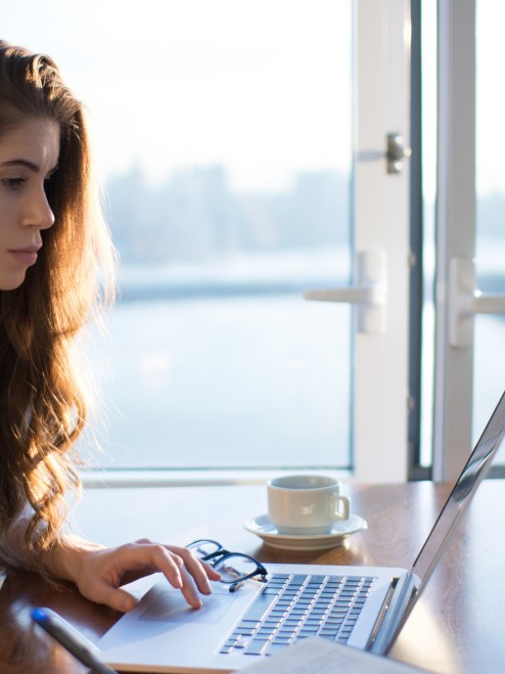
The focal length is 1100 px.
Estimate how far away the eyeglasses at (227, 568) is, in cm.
119.4
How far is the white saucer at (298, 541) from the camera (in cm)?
127.9
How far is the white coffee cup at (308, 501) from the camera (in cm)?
130.0
